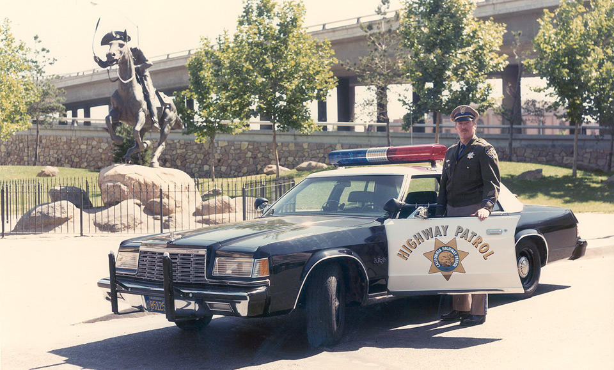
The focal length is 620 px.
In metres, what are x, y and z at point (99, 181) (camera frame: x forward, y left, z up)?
(18.73, 6.28, 0.12)

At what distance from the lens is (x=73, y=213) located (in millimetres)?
16953

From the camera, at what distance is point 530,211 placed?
25.0 feet

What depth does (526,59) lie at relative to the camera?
1283 inches

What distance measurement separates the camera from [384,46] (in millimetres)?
33188

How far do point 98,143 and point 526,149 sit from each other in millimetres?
30716

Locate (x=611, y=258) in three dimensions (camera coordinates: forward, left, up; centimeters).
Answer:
(1101, -540, -131)

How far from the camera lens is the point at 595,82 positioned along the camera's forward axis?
26.5m

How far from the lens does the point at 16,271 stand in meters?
10.1

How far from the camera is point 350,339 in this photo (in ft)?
19.2

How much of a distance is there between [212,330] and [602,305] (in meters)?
4.39

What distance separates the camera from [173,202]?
1817 cm

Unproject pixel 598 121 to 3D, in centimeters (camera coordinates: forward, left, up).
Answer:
(2912, -1370, 298)

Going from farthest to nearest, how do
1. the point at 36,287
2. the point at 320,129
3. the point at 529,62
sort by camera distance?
the point at 320,129 → the point at 529,62 → the point at 36,287

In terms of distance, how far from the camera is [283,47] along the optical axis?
93.6 ft

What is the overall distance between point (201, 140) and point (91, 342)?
102 ft

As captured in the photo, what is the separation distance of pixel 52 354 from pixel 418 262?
3.48 metres

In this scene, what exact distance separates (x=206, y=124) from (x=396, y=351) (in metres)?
31.8

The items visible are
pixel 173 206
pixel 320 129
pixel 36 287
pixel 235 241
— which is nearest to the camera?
pixel 235 241

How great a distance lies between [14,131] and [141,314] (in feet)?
105

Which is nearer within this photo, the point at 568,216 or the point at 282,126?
the point at 568,216

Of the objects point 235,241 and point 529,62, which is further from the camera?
point 529,62
